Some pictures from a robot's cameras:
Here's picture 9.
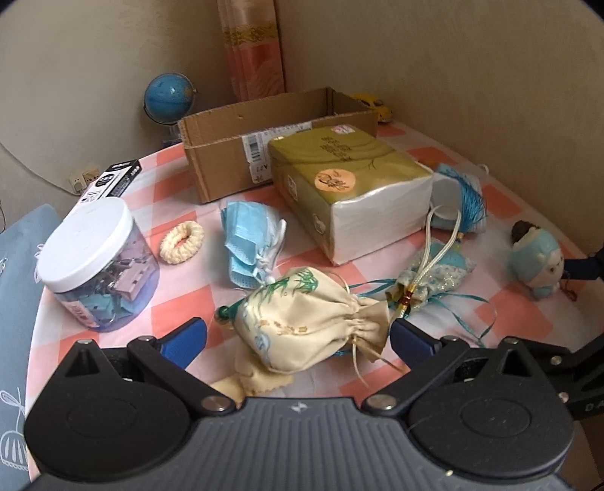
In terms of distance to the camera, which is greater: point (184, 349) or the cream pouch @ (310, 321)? cream pouch @ (310, 321)
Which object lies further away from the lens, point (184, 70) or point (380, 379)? point (184, 70)
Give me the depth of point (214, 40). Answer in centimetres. 92.2
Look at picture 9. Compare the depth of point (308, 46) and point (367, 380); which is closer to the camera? point (367, 380)
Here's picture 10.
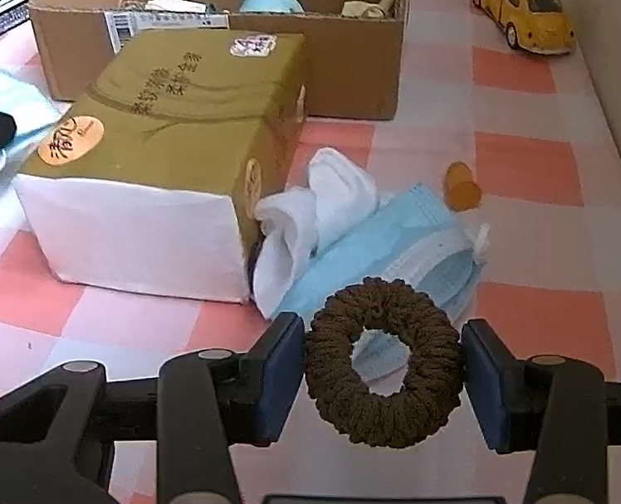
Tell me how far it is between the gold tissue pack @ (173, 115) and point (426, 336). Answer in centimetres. 15.8
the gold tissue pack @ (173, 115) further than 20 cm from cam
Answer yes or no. yes
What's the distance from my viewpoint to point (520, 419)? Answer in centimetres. 9.3
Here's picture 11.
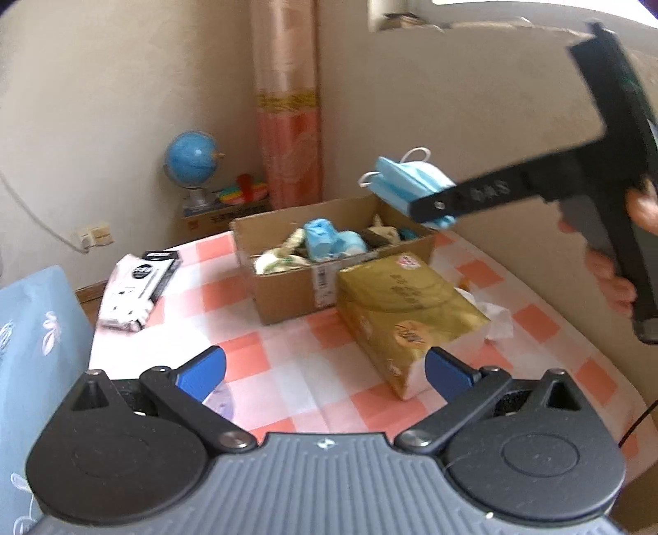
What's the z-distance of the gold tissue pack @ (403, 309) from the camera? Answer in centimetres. 26.3
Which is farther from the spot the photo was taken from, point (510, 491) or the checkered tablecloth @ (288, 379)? checkered tablecloth @ (288, 379)
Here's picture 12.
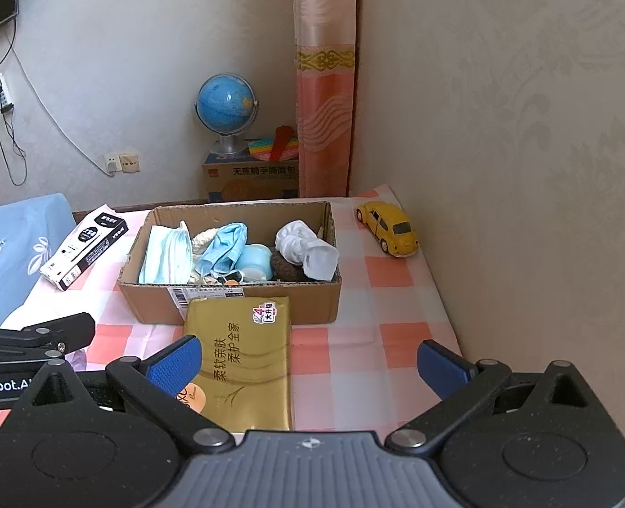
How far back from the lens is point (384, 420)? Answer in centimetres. 26.7
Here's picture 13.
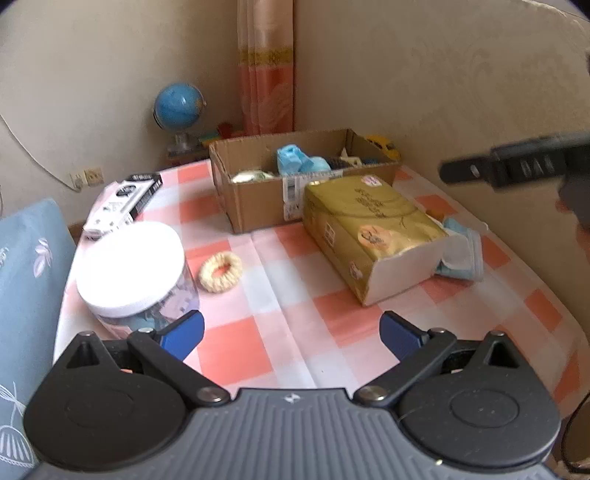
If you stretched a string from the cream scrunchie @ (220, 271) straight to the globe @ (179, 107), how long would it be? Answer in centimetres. 89.8
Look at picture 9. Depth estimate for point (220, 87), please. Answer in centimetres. 107.7
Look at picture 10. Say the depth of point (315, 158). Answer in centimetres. 25.8
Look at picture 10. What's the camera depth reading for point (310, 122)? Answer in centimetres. 34.5
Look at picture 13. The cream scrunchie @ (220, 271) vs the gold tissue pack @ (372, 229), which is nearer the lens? gold tissue pack
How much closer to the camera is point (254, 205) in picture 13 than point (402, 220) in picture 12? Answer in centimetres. 13.7
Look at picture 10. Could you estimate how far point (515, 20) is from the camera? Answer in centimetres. 40.0
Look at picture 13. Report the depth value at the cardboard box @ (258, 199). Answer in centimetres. 29.6
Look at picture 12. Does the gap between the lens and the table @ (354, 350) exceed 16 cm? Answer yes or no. yes
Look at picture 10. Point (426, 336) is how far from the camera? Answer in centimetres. 13.1
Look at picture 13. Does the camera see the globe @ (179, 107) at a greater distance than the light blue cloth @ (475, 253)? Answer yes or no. yes
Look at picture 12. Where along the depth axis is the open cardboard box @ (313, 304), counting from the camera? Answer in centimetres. 32.7
